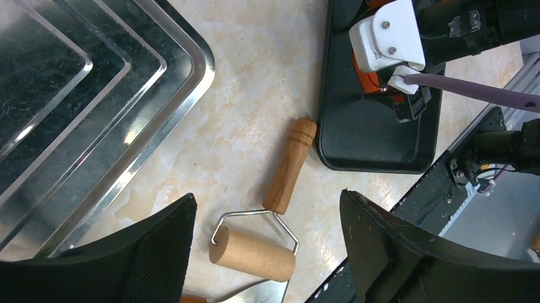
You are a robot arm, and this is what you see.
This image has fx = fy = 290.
If a curtain were drawn across the photo starting from the right edge, would the silver tray at 98,65 be hidden before the centre is? no
To get the silver tray at 98,65 out of the picture by the shortest sideways route, do I slide it left or right? left
Which side should I shove the black tray at 365,142 from, left or right, so it slides out of the frame across the more distant side edge? right
